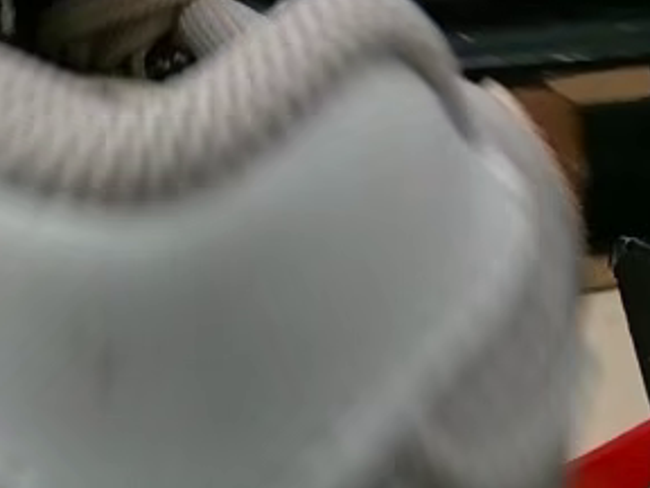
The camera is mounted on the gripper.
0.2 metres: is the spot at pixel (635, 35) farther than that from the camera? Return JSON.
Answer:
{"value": false}
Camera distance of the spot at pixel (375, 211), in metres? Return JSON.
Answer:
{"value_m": 0.07}
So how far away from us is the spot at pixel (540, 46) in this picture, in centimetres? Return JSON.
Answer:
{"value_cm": 9}
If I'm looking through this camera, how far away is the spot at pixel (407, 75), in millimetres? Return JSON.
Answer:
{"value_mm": 71}
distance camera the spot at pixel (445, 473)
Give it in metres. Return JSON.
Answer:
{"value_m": 0.07}
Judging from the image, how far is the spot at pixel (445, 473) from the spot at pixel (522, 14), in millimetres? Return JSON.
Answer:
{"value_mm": 47}
